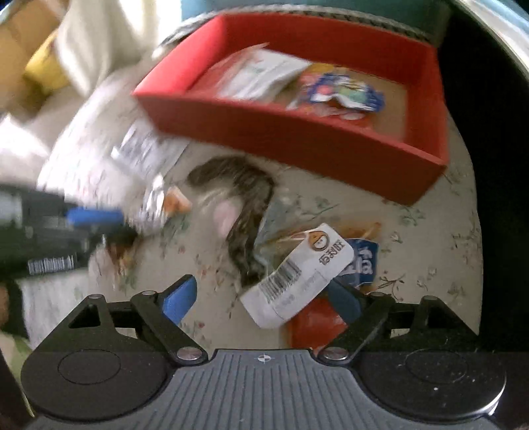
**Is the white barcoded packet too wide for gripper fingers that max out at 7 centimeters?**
Nope

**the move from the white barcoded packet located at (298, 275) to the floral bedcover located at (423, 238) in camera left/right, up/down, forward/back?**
11.5 centimeters to the right, then 2.0 centimeters up, then 2.3 centimeters forward

